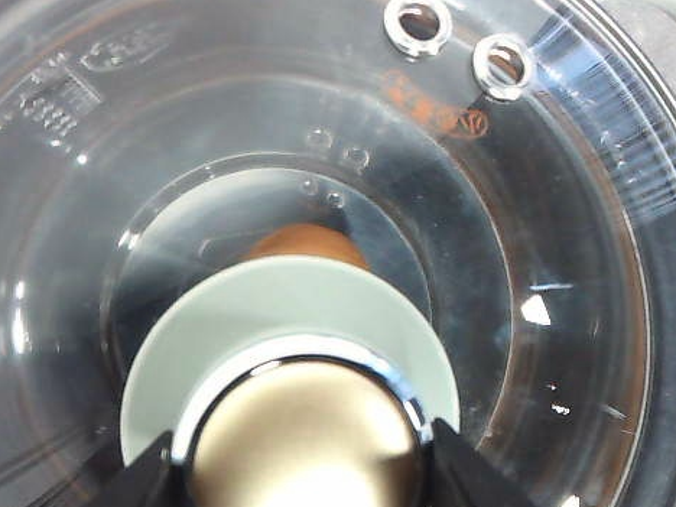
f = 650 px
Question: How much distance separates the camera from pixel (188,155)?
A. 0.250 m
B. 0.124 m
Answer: A. 0.250 m

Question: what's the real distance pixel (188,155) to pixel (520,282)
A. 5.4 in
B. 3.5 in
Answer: A. 5.4 in

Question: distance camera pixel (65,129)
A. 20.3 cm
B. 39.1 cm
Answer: A. 20.3 cm

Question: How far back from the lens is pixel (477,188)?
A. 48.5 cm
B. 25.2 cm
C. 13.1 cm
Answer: B. 25.2 cm

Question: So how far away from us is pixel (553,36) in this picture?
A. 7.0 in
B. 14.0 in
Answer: A. 7.0 in

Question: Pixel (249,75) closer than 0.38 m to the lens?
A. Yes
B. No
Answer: A. Yes

